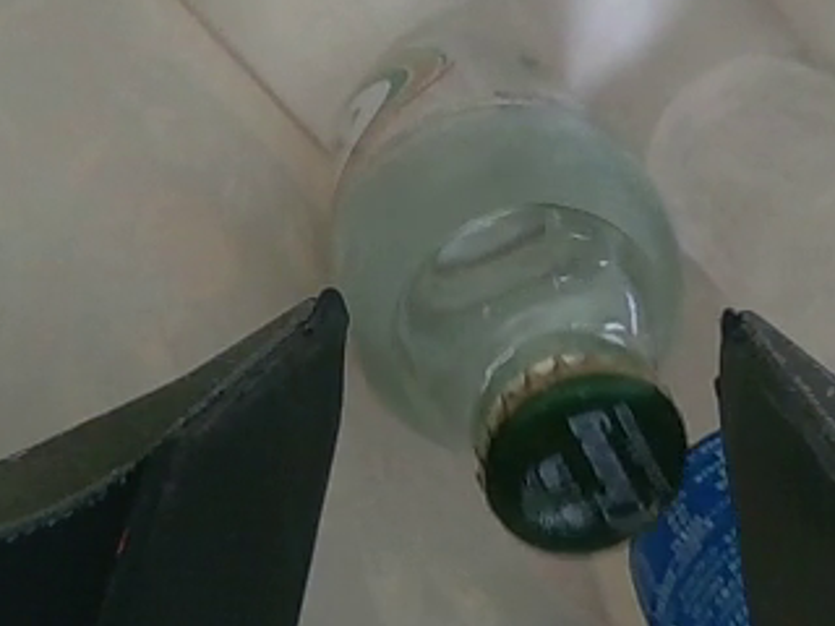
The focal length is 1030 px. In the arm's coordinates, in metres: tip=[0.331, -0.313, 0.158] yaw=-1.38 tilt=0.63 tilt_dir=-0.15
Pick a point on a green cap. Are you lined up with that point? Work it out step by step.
Green cap: at (580, 465)
Spot straight below the gripper: (530, 325)
Gap right in the image ≈ 0.001 m
Gap up in the image ≈ -0.008 m
Image right, in the arm's axes = (cos(yaw), sin(yaw)) = (cos(-1.38), sin(-1.38)) = (0.190, -0.982)
Image up, in the arm's axes = (-sin(yaw), cos(yaw)) = (0.982, 0.190)
Move = gap right * image right + gap up * image up = 0.001 * (0.190, -0.982) + (-0.008) * (0.982, 0.190) = (-0.008, -0.003) m
Target = tip + move = (0.331, -0.313) + (-0.008, -0.003) = (0.323, -0.316) m
Distance to move = sqrt((-0.008)^2 + (-0.003)^2) = 0.009 m
Lined up (within 0.02 m)? 0.009 < 0.02, so yes
